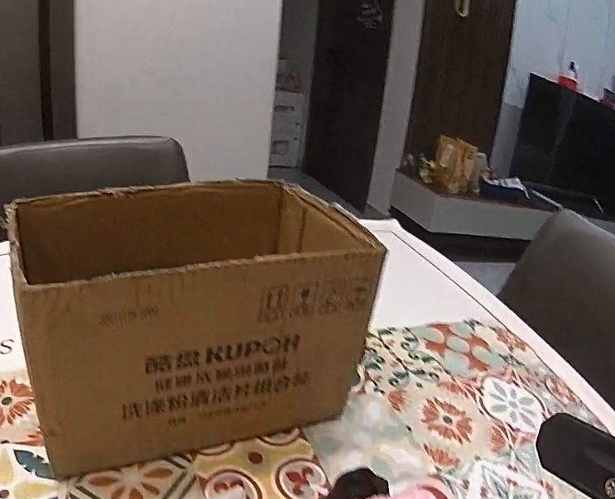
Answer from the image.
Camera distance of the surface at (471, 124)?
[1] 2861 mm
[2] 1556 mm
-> 1
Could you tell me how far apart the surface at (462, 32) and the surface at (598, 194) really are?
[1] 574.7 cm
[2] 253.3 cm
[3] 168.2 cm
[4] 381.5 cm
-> 3
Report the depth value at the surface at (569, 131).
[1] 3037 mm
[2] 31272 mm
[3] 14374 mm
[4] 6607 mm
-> 1
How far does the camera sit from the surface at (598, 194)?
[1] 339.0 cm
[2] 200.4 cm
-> 1
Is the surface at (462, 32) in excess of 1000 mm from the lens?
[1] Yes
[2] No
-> 1
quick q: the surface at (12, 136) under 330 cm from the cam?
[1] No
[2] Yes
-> 2
